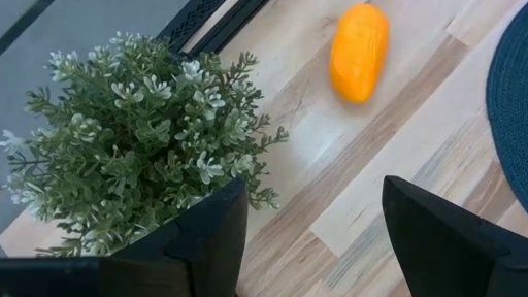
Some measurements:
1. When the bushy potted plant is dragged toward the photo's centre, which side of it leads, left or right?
Right
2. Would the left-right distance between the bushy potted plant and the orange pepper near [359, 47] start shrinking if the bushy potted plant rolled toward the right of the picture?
Yes
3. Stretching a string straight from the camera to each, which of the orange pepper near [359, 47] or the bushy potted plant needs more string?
The orange pepper
